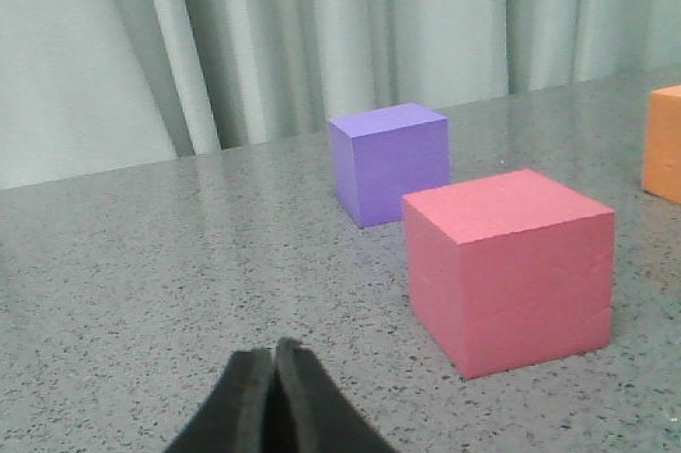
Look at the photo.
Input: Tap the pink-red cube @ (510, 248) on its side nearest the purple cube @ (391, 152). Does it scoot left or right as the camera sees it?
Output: right
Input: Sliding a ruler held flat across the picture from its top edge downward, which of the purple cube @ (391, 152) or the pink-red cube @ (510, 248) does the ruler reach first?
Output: the purple cube
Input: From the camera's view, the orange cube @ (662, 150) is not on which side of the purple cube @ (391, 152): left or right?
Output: left
